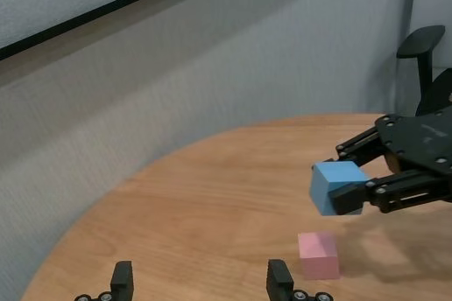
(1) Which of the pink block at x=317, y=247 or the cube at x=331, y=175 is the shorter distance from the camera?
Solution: the cube
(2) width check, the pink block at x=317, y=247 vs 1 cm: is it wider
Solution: yes
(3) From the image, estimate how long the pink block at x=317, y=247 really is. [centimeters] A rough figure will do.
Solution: 4 cm
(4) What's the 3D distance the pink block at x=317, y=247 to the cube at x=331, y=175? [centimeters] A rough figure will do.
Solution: 8 cm
